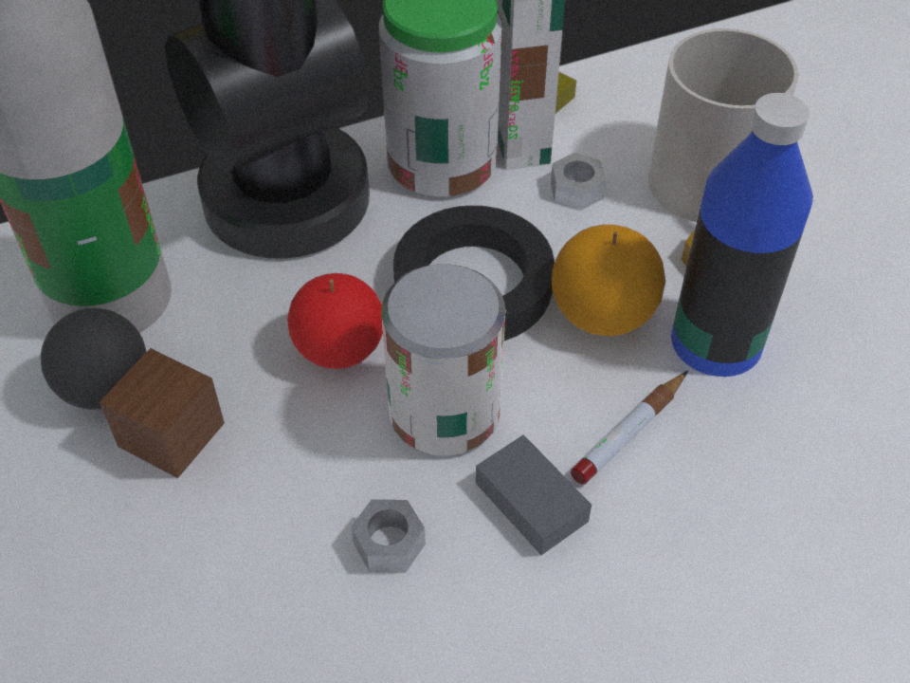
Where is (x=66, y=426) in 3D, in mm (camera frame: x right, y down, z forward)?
(-257, 56, 750)

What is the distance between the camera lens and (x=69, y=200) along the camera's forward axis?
692 mm

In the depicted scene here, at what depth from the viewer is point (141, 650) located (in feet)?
2.137

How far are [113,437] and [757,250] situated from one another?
0.428 metres

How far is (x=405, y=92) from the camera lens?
31.95 inches

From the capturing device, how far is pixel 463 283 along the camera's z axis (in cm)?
68.3

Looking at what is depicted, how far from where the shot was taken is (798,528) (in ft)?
2.301

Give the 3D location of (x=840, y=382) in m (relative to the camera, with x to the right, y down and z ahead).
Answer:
(0.263, 0.028, 0.773)

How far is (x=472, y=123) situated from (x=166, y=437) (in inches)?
12.66

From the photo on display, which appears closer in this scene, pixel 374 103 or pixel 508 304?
pixel 508 304

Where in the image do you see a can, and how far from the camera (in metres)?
(444, 358), 0.651 metres

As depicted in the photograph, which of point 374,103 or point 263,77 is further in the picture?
point 374,103

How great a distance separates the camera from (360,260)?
84.5 cm

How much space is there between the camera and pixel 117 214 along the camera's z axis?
0.722m

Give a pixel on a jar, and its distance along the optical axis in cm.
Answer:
(441, 92), 80.2 cm

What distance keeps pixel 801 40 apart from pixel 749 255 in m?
0.419

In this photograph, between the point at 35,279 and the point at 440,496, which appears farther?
the point at 35,279

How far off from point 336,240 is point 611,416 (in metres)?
0.249

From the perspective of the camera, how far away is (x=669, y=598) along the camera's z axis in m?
0.672
